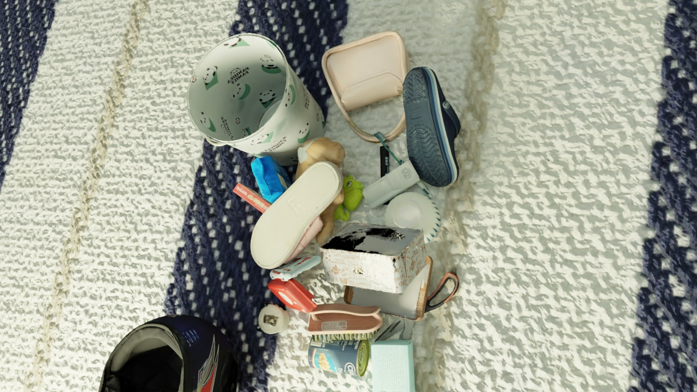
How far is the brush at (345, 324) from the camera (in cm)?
98.4
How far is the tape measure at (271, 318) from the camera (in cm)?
109.7
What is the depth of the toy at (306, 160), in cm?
107.5
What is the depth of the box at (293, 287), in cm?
102.1
